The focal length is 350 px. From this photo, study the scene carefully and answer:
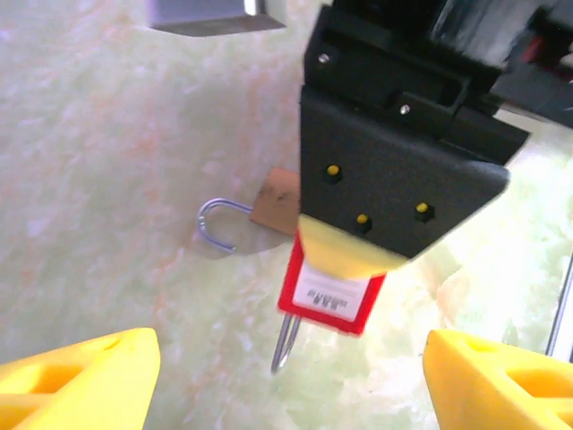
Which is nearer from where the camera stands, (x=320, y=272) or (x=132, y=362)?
(x=132, y=362)

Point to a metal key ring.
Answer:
[218,224]

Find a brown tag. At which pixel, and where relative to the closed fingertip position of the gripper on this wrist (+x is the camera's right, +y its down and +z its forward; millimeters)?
(275,202), offset (-10, -39, 170)

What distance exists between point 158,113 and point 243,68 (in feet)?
0.30

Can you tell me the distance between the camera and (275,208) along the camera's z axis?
264mm

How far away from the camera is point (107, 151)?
1.058 feet

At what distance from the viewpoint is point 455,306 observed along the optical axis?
24.1 cm

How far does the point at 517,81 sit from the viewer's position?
76mm

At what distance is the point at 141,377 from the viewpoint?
0.278 ft

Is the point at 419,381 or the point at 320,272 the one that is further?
the point at 419,381

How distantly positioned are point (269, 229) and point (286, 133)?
8.7cm

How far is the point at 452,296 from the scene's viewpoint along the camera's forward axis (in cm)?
24.4

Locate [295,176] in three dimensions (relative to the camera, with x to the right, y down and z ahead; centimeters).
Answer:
(0.6, -2.9, 27.2)

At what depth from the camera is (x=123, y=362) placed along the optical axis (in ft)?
0.25

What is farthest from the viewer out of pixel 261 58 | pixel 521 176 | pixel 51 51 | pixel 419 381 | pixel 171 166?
pixel 51 51

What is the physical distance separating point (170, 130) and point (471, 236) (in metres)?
0.27

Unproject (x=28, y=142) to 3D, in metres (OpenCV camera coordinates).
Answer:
(-0.251, -0.070, 0.339)

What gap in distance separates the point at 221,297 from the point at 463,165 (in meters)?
0.21

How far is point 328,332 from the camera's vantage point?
247 millimetres
